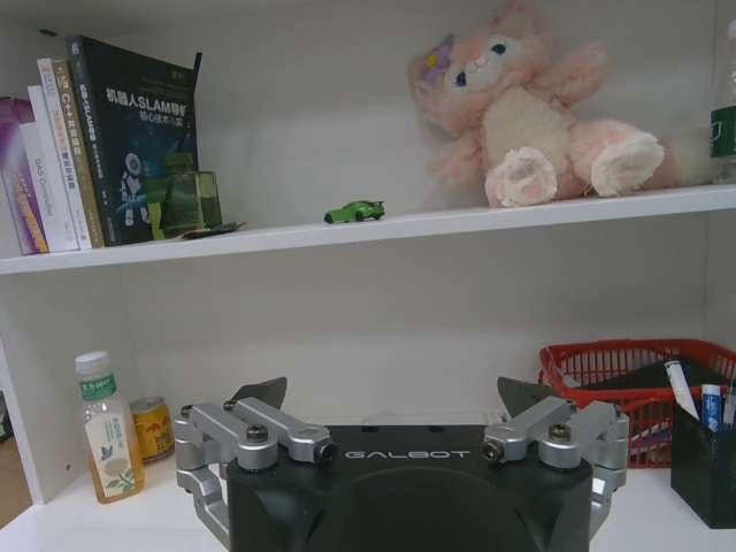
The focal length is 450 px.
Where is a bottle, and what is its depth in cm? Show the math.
Location: (106, 427)
Edges: (94, 352), (122, 497)
Span in the image = √((122 - 94)² + (497 - 352)²) = 148 px
Physical span ≈ 20.4 cm
Depth = focal length · physical span / span in the image = 450 · 20.4 / 148 = 62.0 cm
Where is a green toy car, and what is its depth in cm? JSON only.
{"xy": [353, 213], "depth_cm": 54.3}
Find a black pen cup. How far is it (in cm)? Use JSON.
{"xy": [700, 449], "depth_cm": 47.0}
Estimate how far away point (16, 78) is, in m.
0.630
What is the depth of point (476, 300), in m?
0.718
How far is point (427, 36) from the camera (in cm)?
65.3
